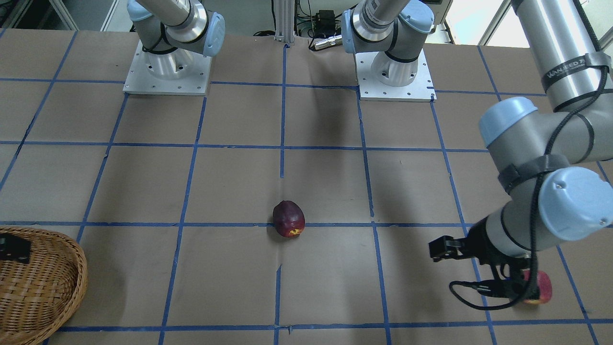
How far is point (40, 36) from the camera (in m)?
1.154
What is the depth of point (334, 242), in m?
0.833
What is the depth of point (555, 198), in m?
0.374
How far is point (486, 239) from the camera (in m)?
0.497
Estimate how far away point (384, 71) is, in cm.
107.5
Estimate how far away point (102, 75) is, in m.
1.080
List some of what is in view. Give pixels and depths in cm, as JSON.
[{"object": "black power adapter", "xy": [324, 22], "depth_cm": 223.2}, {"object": "aluminium frame post", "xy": [284, 9], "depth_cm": 108.6}]
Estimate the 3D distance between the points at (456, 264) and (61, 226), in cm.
98.2
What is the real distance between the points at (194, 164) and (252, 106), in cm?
25.8
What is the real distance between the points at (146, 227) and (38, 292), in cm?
24.7
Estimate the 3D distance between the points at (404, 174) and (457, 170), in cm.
15.6
